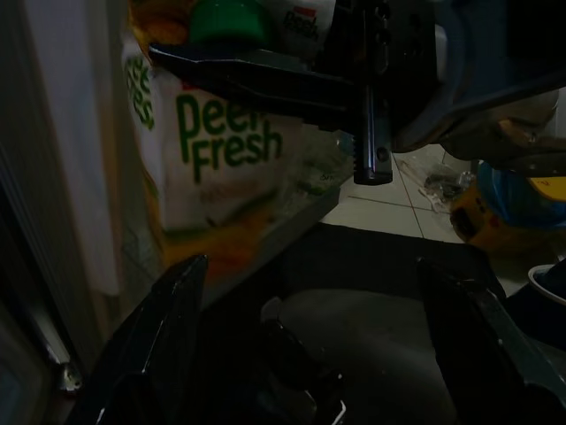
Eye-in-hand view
1. How far is pixel (210, 30) from me, looking through this camera? Spell it out.
Thirteen centimetres
2. Guess how far pixel (531, 146) is from the lens. Spell it out.
Twenty-two centimetres
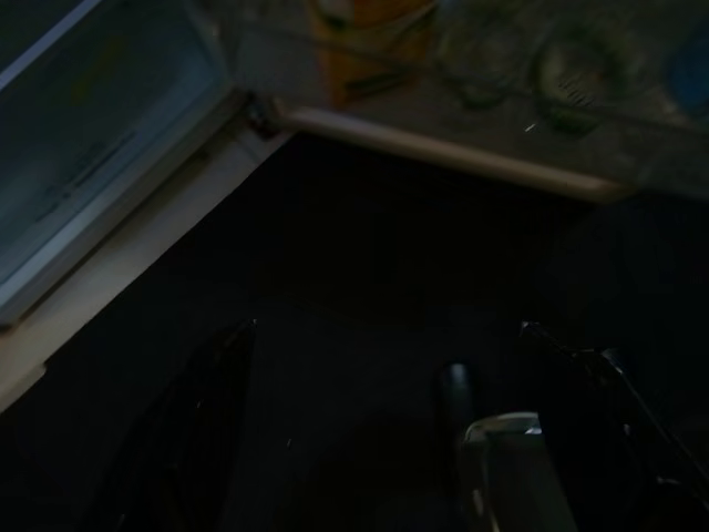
3. How far is pixel (36, 80) from me, looking through this camera? Spell it out.
Thirty-six centimetres
4. Guess how far pixel (11, 327) is from the lens. Spell it out.
Sixty centimetres
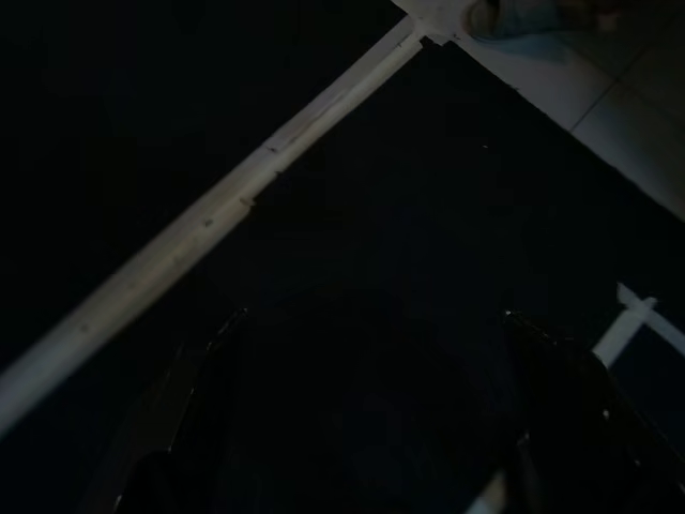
5. How far is pixel (322, 310) from me, looking through this camera? Spell it out.
Fifty-six centimetres
6. Guess how far pixel (331, 130) is from the lens. Spell it out.
Sixty-five centimetres
